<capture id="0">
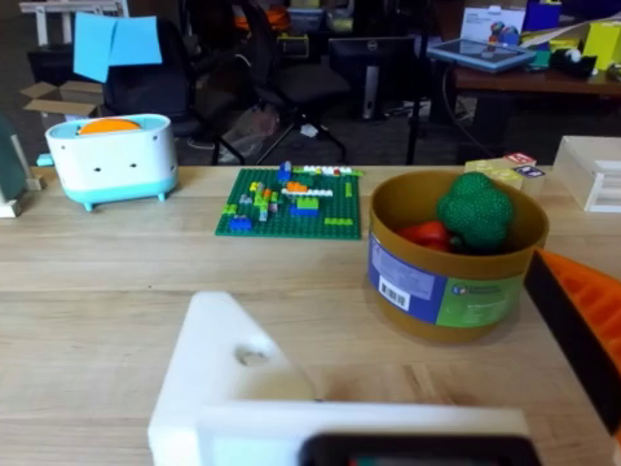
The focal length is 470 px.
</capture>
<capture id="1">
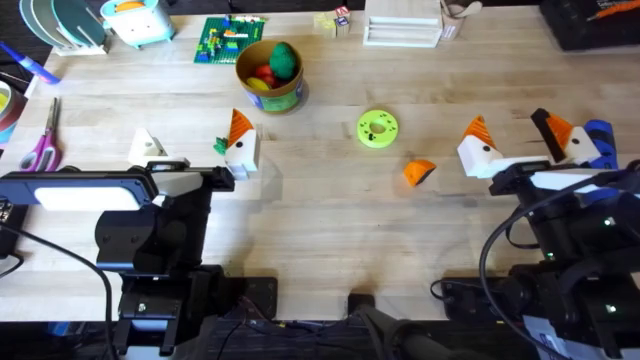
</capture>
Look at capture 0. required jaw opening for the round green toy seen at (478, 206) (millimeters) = 65
